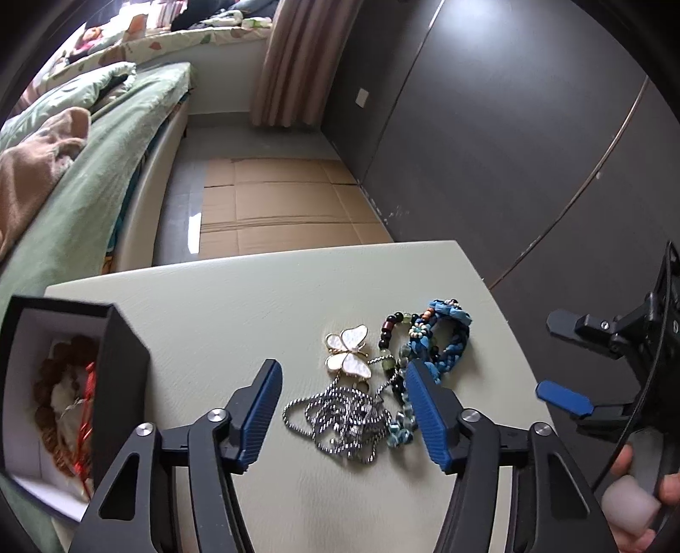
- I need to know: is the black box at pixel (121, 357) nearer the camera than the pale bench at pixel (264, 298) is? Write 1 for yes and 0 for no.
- 1
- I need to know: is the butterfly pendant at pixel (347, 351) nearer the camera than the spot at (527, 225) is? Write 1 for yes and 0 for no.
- 1
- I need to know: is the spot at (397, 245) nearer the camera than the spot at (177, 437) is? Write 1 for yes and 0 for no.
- 0
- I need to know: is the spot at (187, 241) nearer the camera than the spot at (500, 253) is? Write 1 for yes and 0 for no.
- 0
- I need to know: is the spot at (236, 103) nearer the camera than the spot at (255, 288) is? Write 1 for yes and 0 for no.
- 0
